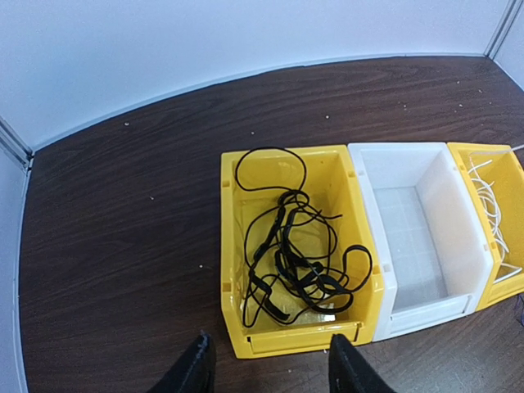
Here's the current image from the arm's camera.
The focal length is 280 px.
Could you estimate how far the yellow plastic bin at 332,183 is from the camera? [inches] Leave out the unit. 10.8
How far is the white bin at 434,253 from the end of the gripper fingers? [inches] Leave out the unit. 10.5
For alignment with the yellow plastic bin at 332,183, what lateral step should the arm take? [inches] Leave out the unit. Positive means left. -2.4
